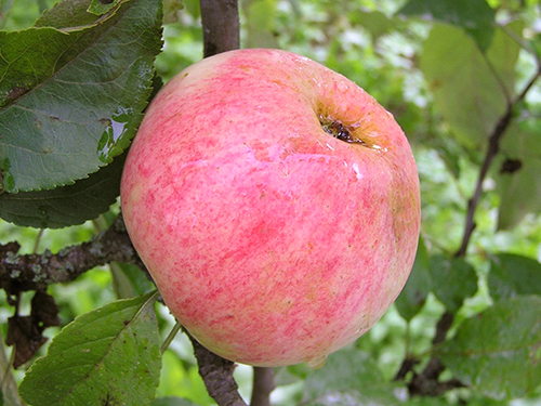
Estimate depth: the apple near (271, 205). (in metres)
Maybe 0.187 metres.
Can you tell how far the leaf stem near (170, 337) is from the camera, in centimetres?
Roughly 22.4 centimetres from the viewpoint.
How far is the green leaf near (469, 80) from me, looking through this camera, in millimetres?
The green leaf near (469, 80) sits about 373 millimetres away.
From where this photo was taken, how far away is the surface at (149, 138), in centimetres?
20.2 centimetres or so.
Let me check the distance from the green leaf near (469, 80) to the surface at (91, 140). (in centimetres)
~22.0 centimetres
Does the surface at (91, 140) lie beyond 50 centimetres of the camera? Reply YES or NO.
NO
